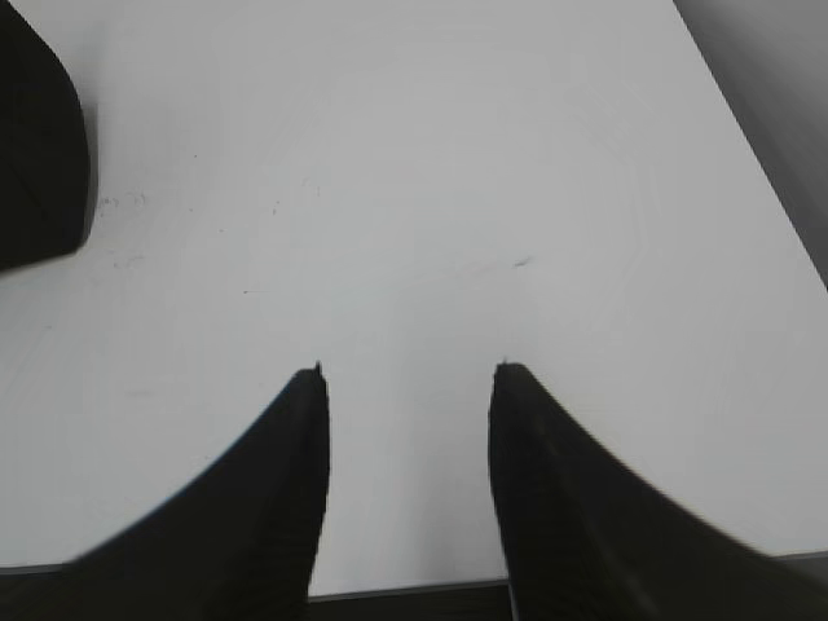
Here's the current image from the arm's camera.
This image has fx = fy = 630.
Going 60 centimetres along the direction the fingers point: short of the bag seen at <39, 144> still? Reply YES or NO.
NO

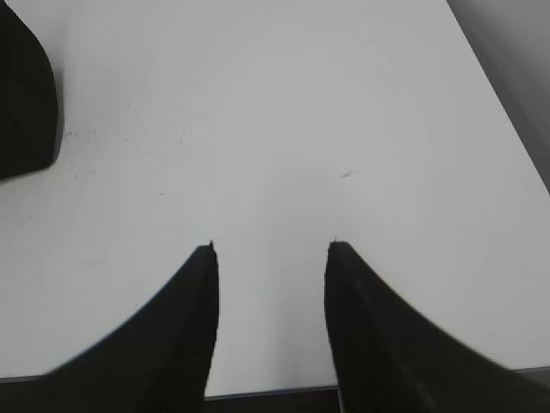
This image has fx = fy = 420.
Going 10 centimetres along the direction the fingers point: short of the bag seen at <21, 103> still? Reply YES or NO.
YES

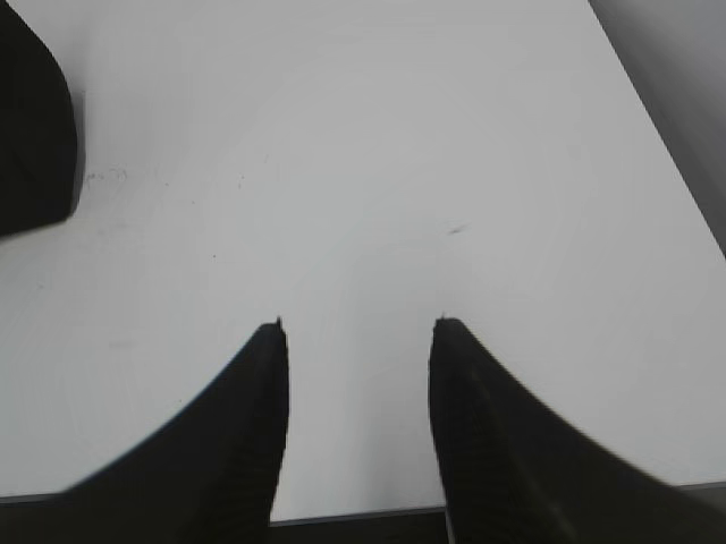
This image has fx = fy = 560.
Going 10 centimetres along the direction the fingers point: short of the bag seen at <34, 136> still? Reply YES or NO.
YES

